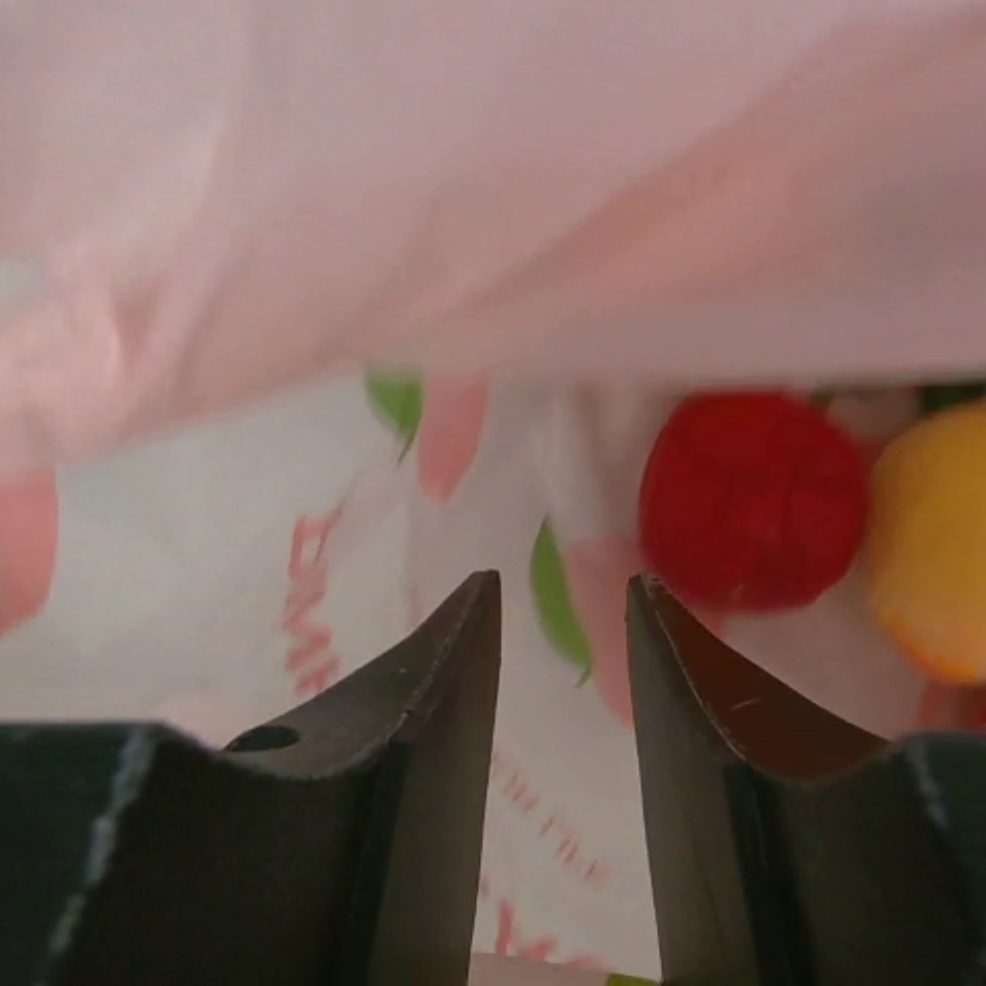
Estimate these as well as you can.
Report fingertip-to-red fruit seen at (754, 500) range. Measure in centimetres. 10.0
Does the yellow-orange fruit seen at (950, 545) appear on the left or right relative to the tool tip? right
How far away from the viewer does the yellow-orange fruit seen at (950, 545) sit (centimetres)? 21.9
